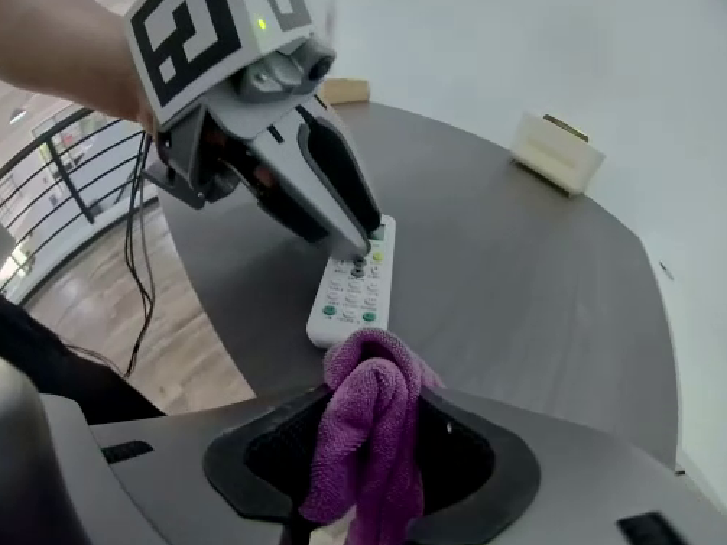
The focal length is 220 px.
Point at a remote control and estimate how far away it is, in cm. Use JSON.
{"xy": [353, 297], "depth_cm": 14.3}
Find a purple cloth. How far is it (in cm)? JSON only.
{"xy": [363, 467], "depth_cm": 7.4}
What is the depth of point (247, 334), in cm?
14.1
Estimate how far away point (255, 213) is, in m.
0.223
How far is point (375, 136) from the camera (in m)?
0.423
